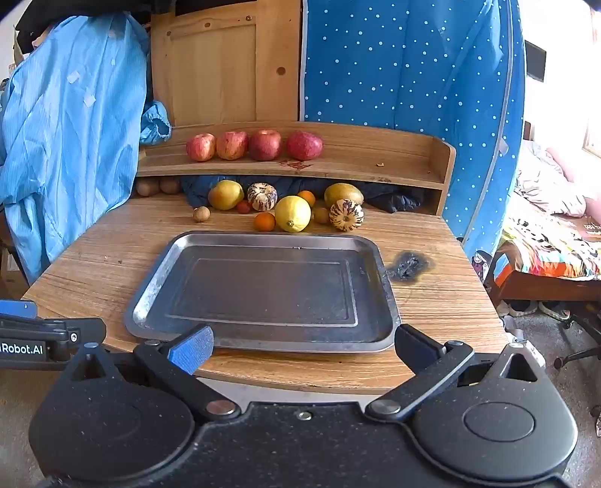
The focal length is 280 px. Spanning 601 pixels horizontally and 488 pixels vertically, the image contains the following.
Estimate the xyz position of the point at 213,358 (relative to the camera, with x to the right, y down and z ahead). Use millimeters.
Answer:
(-88, 98, 256)

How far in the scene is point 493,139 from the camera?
17.40 inches

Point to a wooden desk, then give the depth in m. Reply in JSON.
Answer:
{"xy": [94, 263], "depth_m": 0.363}

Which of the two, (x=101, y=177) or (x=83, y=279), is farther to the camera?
(x=101, y=177)

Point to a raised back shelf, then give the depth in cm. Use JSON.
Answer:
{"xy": [357, 150], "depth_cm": 55.2}

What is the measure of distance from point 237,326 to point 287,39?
0.533 metres

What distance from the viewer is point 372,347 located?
0.252 meters

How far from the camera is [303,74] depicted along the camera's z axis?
0.481m

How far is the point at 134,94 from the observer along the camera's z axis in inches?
18.32

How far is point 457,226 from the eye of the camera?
0.613 meters

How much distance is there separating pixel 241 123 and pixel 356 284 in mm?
427

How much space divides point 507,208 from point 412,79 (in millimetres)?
349

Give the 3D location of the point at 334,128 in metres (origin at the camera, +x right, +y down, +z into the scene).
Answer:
(0.064, -0.269, 0.532)

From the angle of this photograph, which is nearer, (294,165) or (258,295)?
(258,295)

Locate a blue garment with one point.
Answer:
[71,124]

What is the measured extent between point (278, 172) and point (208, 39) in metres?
0.357

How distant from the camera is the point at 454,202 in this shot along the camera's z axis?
0.581 m

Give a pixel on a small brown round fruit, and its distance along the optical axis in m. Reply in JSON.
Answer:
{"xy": [202, 214], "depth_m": 0.458}

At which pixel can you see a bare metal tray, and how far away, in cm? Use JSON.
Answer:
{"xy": [150, 297], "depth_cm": 31.0}

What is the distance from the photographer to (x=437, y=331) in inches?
11.10

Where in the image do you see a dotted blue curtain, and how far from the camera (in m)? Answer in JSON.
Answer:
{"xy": [406, 68], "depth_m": 0.436}

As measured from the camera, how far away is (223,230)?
16.37 inches

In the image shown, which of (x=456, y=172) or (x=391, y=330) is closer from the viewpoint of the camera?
(x=391, y=330)
